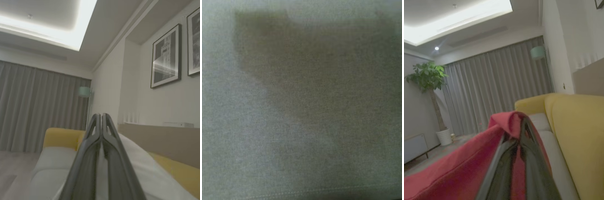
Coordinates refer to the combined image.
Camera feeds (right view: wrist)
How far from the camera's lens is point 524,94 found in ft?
12.01

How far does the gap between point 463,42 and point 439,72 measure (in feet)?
3.23

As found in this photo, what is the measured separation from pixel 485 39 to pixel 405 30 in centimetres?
172.1

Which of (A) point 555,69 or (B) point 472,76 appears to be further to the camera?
(B) point 472,76

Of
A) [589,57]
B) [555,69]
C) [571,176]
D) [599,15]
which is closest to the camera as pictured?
[571,176]

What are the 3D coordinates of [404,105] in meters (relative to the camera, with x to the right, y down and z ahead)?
(-1.993, 0.118, 2.924)

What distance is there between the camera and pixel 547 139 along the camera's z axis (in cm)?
114.5

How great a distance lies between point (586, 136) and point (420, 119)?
11.489 ft

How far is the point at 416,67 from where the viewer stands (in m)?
3.35

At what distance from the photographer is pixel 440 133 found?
333.8 cm

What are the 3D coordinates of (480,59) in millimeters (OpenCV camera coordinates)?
(-610, -1097, 3896)

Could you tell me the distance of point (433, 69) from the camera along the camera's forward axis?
132.86 inches

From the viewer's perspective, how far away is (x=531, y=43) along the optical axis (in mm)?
3569

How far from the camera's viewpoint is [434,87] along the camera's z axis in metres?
3.38

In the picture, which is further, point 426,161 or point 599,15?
point 426,161

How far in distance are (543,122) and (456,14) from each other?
275.0cm

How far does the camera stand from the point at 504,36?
3.67 m
